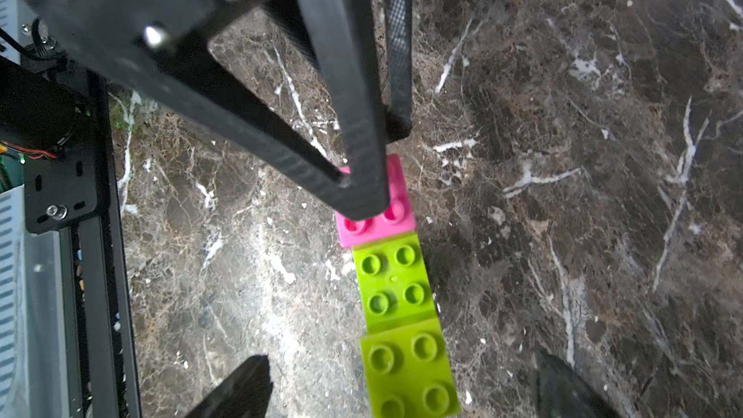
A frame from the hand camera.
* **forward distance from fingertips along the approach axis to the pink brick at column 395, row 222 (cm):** 3.9
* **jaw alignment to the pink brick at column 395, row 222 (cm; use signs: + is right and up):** (-0.2, 2.5)
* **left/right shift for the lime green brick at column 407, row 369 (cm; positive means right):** 0.2
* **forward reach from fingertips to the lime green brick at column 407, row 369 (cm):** 0.9
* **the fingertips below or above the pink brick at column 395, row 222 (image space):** below
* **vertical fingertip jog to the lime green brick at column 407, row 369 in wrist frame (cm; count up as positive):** -1.4
